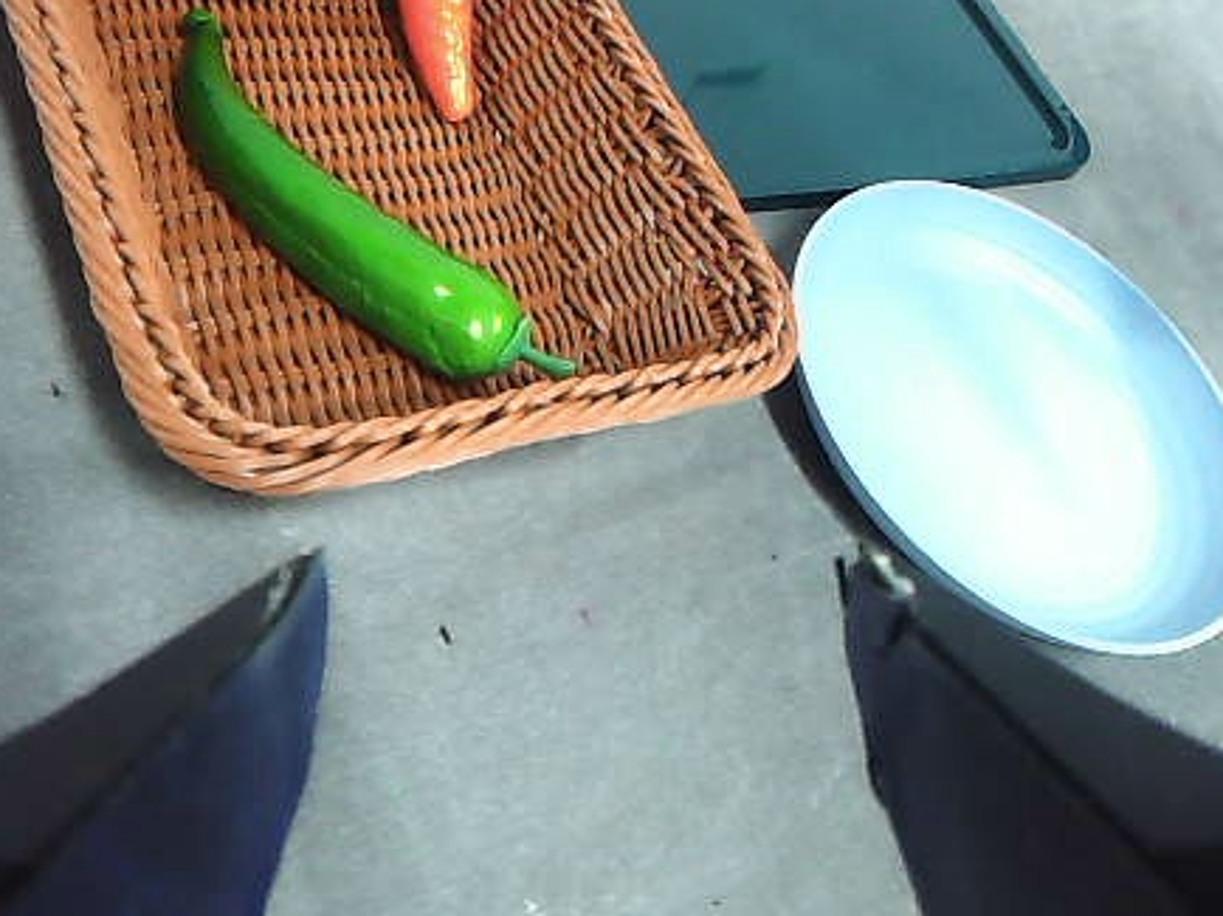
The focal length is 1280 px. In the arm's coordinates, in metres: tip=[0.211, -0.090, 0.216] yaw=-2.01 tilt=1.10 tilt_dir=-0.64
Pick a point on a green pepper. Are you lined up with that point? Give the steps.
Green pepper: pixel (348, 229)
Where the gripper would land if lowered straight down: below the image
Error right in the image ~ -0.013 m
Error up in the image ~ 0.196 m
Image right, in the arm's axes = (cos(yaw), sin(yaw)) = (cos(-2.01), sin(-2.01)) = (-0.425, -0.905)
Image up, in the arm's axes = (-sin(yaw), cos(yaw)) = (0.905, -0.425)
Move = error right * image right + error up * image up = -0.013 * (-0.425, -0.905) + 0.196 * (0.905, -0.425) = (0.183, -0.072) m
Target = tip + move = (0.211, -0.090) + (0.183, -0.072) = (0.394, -0.162) m
Distance to move = sqrt(0.183**2 + (-0.072)**2) = 0.197 m
Lined up (within 0.02 m)? 0.197 >= 0.02, so no
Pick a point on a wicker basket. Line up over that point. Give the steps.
Wicker basket: pixel (88, 218)
Where the gripper would land if lowered straight down: below the image
Error right in the image ~ -0.076 m
Error up in the image ~ 0.166 m
Image right, in the arm's axes = (cos(yaw), sin(yaw)) = (cos(-2.01), sin(-2.01)) = (-0.425, -0.905)
Image up, in the arm's axes = (-sin(yaw), cos(yaw)) = (0.905, -0.425)
Move = error right * image right + error up * image up = -0.076 * (-0.425, -0.905) + 0.166 * (0.905, -0.425) = (0.183, -0.002) m
Target = tip + move = (0.211, -0.090) + (0.183, -0.002) = (0.394, -0.092) m
Distance to move = sqrt(0.183**2 + (-0.002)**2) = 0.183 m
Already lined up (within 0.02 m)? 0.183 >= 0.02, so no
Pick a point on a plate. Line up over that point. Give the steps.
Plate: pixel (1024, 415)
Where the gripper would land if lowered straight down: below the image
Error right in the image ~ 0.255 m
Error up in the image ~ 0.235 m
Image right, in the arm's axes = (cos(yaw), sin(yaw)) = (cos(-2.01), sin(-2.01)) = (-0.425, -0.905)
Image up, in the arm's axes = (-sin(yaw), cos(yaw)) = (0.905, -0.425)
Move = error right * image right + error up * image up = 0.255 * (-0.425, -0.905) + 0.235 * (0.905, -0.425) = (0.104, -0.331) m
Target = tip + move = (0.211, -0.090) + (0.104, -0.331) = (0.315, -0.421) m
Distance to move = sqrt(0.104**2 + (-0.331)**2) = 0.347 m
Already lined up (within 0.02 m)? 0.347 >= 0.02, so no
